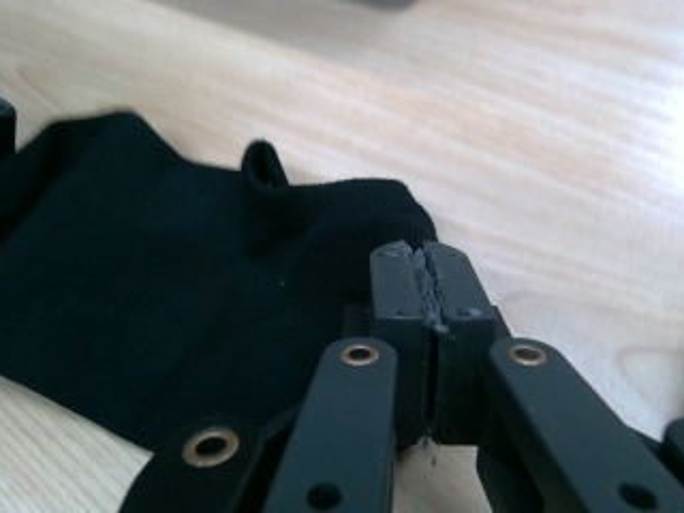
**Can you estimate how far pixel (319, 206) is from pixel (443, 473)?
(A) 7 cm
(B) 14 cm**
A

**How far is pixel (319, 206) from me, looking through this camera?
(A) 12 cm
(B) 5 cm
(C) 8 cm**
A

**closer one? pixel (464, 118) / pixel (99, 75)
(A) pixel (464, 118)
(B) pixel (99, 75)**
A

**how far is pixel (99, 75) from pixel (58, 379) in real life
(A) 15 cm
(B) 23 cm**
A

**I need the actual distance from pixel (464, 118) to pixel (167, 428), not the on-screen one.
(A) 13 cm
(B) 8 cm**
A

